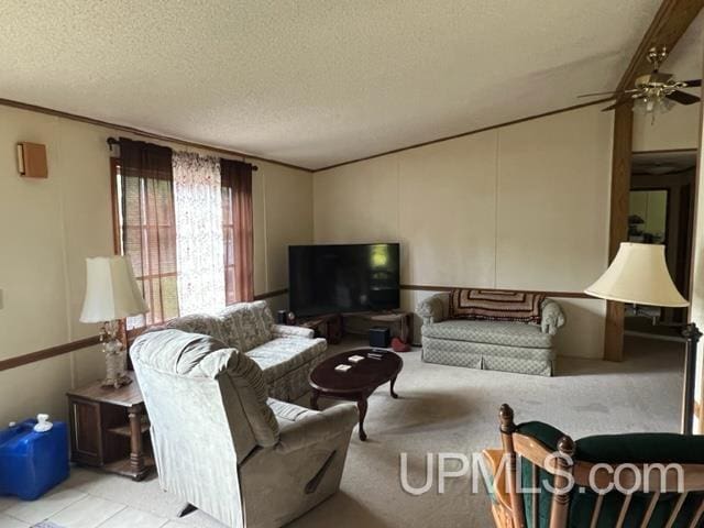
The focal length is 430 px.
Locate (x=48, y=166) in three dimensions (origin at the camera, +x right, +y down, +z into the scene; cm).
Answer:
(-210, -67, 300)

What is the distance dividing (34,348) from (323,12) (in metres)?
2.81

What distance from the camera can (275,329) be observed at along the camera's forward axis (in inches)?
179

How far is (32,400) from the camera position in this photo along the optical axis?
2.91 meters

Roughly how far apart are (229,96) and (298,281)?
8.93 feet

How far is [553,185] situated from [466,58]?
2.71 metres

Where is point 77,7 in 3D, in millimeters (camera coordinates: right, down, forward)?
(-1178, -1103, 1858)

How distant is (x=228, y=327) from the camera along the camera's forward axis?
13.0 feet

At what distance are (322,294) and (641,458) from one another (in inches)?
182

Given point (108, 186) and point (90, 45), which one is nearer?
point (90, 45)

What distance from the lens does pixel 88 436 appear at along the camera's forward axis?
2.88 meters

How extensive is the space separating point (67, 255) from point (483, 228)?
450cm

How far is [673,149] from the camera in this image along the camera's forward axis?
474cm

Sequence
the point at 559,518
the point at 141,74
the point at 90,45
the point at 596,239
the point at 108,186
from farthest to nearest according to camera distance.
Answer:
1. the point at 596,239
2. the point at 108,186
3. the point at 141,74
4. the point at 90,45
5. the point at 559,518

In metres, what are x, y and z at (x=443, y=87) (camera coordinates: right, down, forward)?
(0.78, -1.50, 3.67)

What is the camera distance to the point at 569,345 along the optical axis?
5.30 metres

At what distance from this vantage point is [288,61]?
2709 millimetres

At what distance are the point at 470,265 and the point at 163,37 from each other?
4444mm

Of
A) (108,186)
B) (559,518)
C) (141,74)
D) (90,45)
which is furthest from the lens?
(108,186)

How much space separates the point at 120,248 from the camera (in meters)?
3.49

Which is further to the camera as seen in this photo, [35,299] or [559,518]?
[35,299]

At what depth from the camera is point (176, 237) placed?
3990 mm

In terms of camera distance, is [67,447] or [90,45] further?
[67,447]
